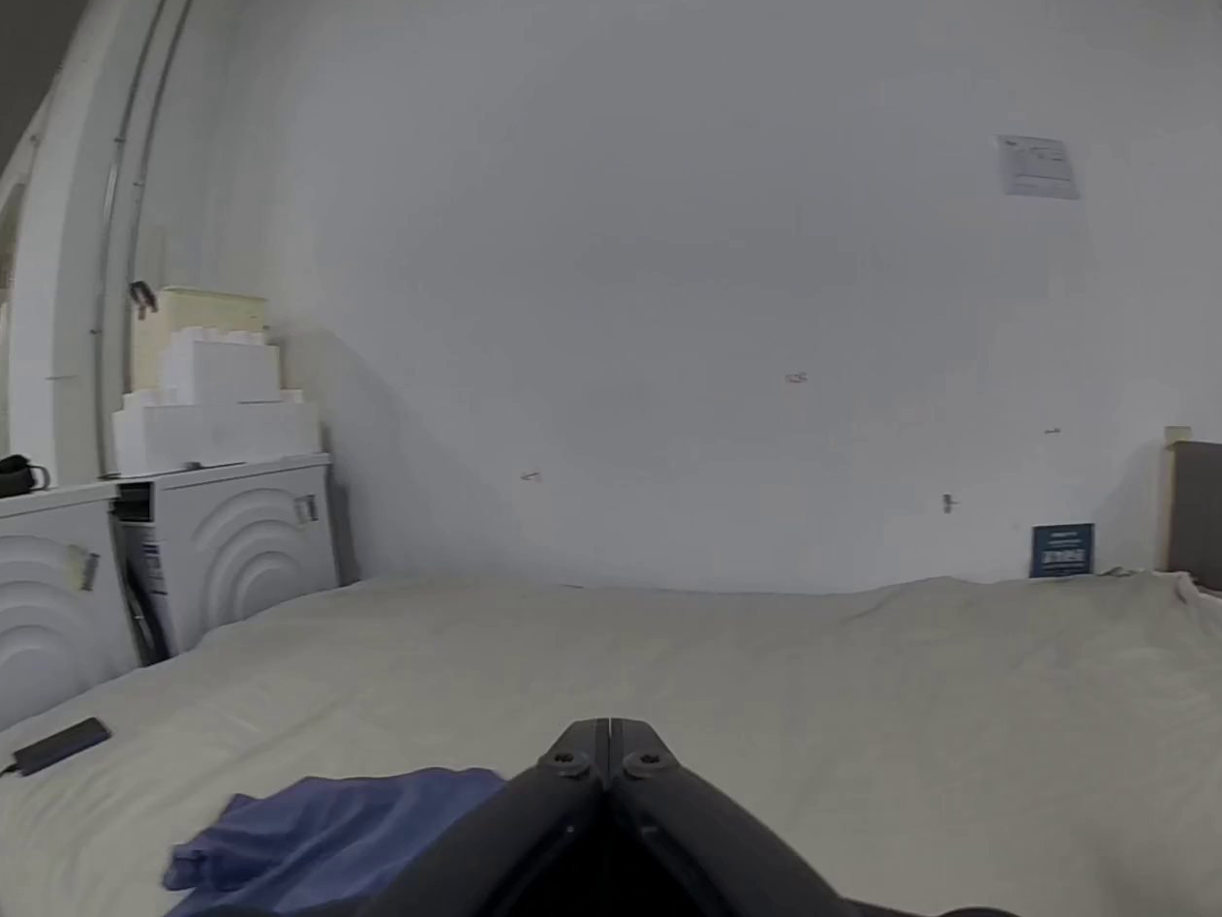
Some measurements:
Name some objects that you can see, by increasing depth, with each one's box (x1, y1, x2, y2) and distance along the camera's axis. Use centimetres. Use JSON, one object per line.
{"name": "white foam block", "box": [112, 398, 213, 477], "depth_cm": 90.2}
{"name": "dark blue box", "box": [1030, 524, 1094, 578], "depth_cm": 98.4}
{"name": "white washing machine", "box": [115, 454, 339, 655], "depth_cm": 101.4}
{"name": "white foam block", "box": [159, 329, 281, 405], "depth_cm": 102.5}
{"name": "white foam block", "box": [210, 393, 321, 463], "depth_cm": 132.1}

